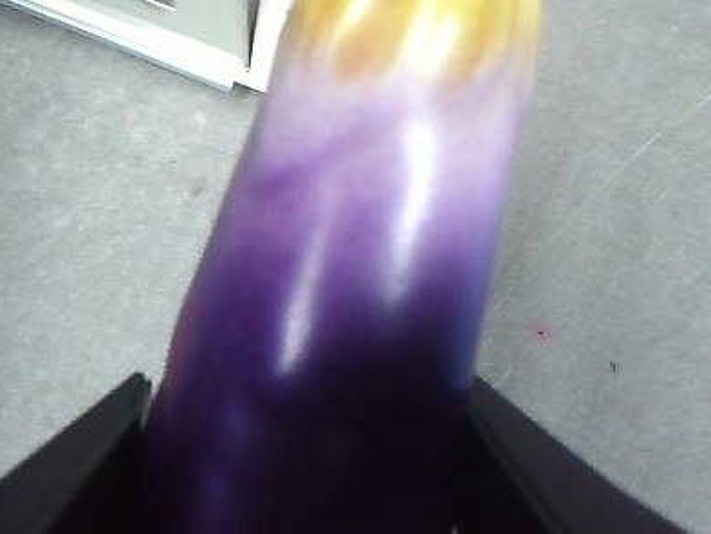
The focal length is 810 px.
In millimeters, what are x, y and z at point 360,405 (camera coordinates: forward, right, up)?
(88, 0, -15)

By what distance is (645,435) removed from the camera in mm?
402

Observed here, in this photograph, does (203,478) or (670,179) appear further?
(670,179)

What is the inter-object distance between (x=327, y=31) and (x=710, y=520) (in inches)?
14.58

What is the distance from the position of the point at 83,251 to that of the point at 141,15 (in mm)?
116

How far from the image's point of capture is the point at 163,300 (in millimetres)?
377

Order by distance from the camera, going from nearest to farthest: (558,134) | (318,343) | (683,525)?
(318,343), (683,525), (558,134)

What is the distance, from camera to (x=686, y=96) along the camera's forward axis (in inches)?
18.77

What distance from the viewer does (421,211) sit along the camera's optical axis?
90 millimetres

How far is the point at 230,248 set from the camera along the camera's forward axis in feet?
0.307

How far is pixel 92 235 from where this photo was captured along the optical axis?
0.380 m

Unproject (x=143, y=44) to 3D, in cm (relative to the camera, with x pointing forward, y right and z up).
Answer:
(38.9, -10.5, 11.0)

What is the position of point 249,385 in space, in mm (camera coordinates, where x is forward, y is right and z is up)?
(88, -11, -13)

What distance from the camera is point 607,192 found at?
0.445 m

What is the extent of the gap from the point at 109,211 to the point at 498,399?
1.020ft

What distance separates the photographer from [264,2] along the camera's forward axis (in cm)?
33.2

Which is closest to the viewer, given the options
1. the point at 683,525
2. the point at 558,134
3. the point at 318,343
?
the point at 318,343

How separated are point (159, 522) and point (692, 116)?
1.473ft

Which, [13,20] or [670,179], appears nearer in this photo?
[13,20]

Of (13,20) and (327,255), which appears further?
(13,20)

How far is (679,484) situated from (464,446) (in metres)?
0.333

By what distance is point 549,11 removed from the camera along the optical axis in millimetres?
481
